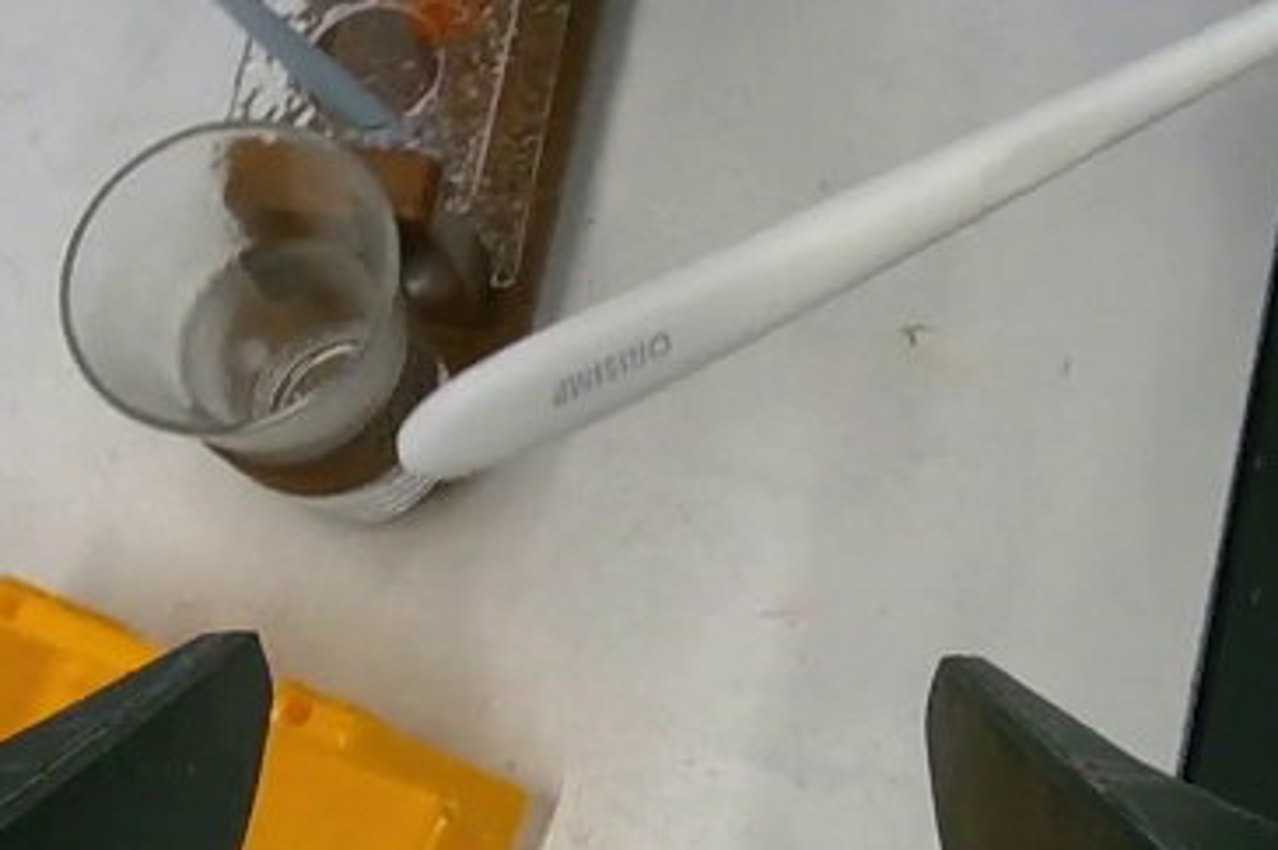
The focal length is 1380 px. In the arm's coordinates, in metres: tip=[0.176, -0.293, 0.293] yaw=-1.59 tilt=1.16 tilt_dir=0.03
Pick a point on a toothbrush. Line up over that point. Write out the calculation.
Toothbrush: at (624, 348)
Spot straight below the gripper: (721, 826)
Offset right in the picture ≈ 0.001 m
Offset up in the picture ≈ 0.044 m
Picture right, in the arm's axes = (cos(yaw), sin(yaw)) = (cos(-1.59), sin(-1.59)) = (-0.019, -1.000)
Picture up, in the arm's axes = (-sin(yaw), cos(yaw)) = (1.000, -0.019)
Move = offset right × picture right + offset up × picture up = 0.001 × (-0.019, -1.000) + 0.044 × (1.000, -0.019) = (0.044, -0.002) m
Goal = tip + move = (0.176, -0.293) + (0.044, -0.002) = (0.220, -0.295) m
Distance to move = √(0.044² + (-0.002)²) = 0.044 m
Already lined up (within 0.02 m)? 0.044 ≥ 0.02, so no
